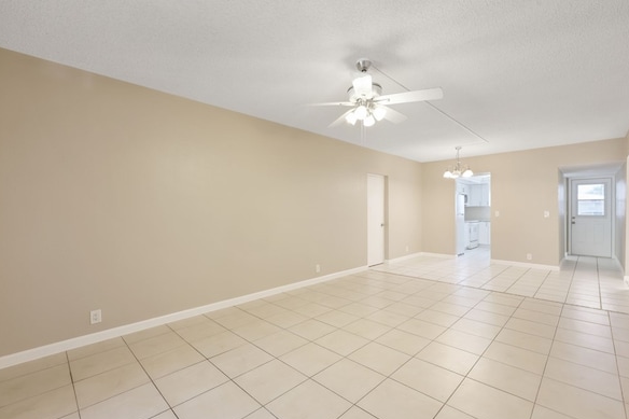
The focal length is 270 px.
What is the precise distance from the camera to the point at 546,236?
5811 millimetres

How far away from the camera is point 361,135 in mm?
5090

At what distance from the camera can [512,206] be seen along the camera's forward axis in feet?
20.6

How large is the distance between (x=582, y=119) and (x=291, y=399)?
5.37 m

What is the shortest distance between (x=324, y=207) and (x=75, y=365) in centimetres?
377

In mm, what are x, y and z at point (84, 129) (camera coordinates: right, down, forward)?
(-2254, -781, 2722)

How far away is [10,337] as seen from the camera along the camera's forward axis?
2.35m

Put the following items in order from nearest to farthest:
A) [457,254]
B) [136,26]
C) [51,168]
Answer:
[136,26] → [51,168] → [457,254]

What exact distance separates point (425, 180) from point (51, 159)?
25.0 feet

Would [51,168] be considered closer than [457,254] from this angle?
Yes

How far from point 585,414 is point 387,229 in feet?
16.2

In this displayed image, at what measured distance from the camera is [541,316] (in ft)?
10.8

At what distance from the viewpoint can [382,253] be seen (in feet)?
21.7

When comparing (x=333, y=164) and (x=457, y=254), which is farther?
(x=457, y=254)

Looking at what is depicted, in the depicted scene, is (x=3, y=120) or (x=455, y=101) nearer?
(x=3, y=120)

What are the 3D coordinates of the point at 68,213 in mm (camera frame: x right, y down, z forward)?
(-2331, 42, 2625)

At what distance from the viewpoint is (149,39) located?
7.39ft

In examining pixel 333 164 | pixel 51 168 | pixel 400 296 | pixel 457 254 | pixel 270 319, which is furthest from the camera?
pixel 457 254

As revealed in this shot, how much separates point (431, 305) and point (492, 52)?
9.84ft

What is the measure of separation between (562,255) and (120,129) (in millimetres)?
9385

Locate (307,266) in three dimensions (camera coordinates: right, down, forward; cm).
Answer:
(-12, 99, 475)

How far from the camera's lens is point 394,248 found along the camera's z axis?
6.75 metres

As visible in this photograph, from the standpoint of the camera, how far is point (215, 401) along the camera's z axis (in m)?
1.90
